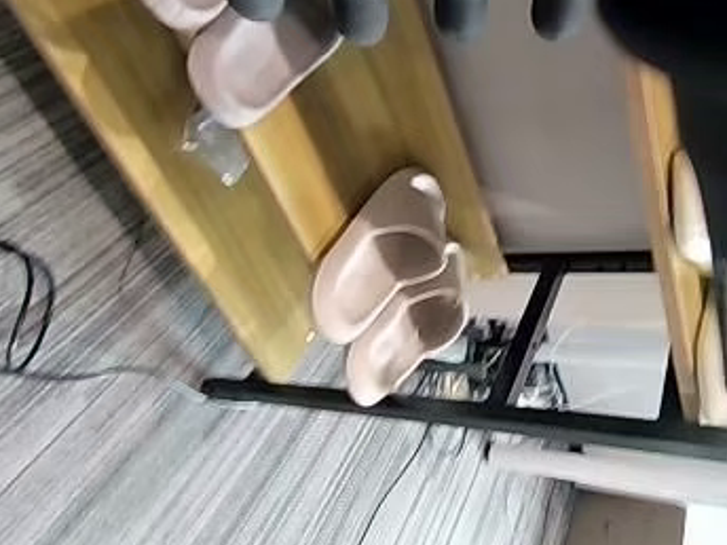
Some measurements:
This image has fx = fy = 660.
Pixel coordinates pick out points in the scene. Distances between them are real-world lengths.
[request] How far apart, point to point, are pixel (132, 9) and pixel (214, 497)?
[reply] about 66.6 centimetres
[request] I need to know: is pixel (250, 385) nearer the camera than pixel (660, 170) is? Return a boolean.
[reply] false
[request] Estimate the true distance between pixel (250, 385) and pixel (389, 467).
[reply] about 56.4 centimetres
[request] Which is farther away in this picture, pixel (318, 279) or pixel (389, 467)?
[reply] pixel (389, 467)
[request] What's the z-distance of pixel (22, 537) from the camera?
[reply] about 78.3 centimetres
[request] What's the camera's distance to pixel (214, 497)?
[reply] about 100.3 centimetres
[request] Tell me the distance between the camera and pixel (132, 9).
[reply] about 75.0 centimetres
[request] Estimate the real-world distance between pixel (660, 170) and pixel (318, 279).
[reply] about 38.1 centimetres
